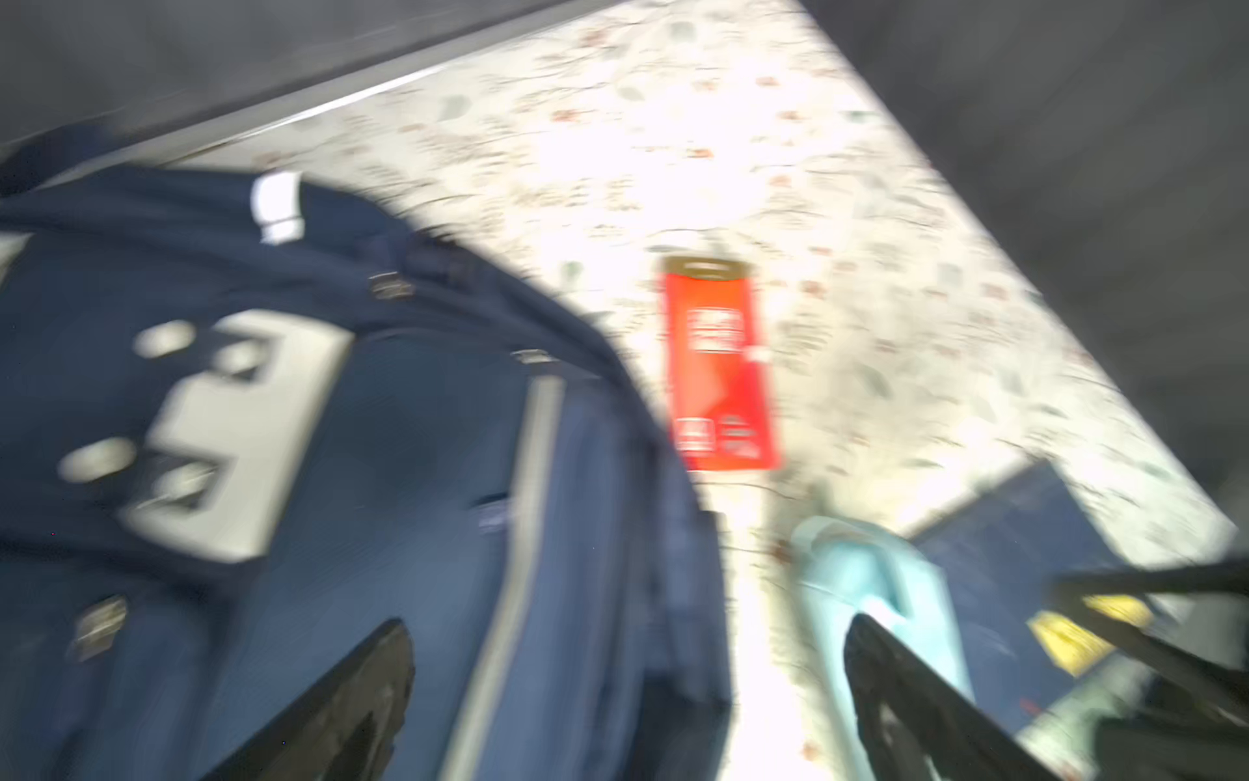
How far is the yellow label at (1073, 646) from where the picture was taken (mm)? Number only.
325
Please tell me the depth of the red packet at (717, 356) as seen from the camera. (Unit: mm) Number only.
339
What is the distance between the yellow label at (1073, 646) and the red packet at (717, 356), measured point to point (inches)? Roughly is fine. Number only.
13
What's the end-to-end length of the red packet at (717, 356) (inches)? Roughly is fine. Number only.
6
